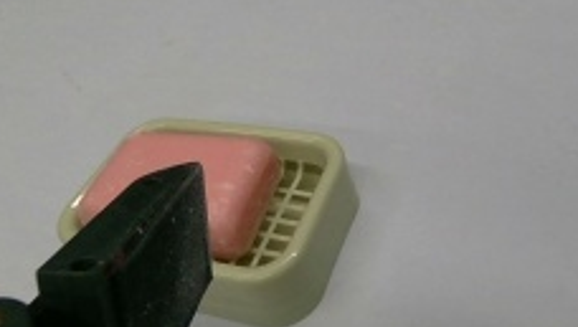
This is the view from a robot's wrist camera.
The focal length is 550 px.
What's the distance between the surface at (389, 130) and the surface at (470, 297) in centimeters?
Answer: The straight-line distance between the surface at (389, 130) and the surface at (470, 297) is 11.0 centimeters.
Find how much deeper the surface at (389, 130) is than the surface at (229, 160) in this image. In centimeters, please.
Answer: The extra depth of the surface at (389, 130) over the surface at (229, 160) is 5.5 centimeters.
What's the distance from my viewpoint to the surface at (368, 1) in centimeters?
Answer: The picture puts the surface at (368, 1) at a depth of 39.9 centimeters.
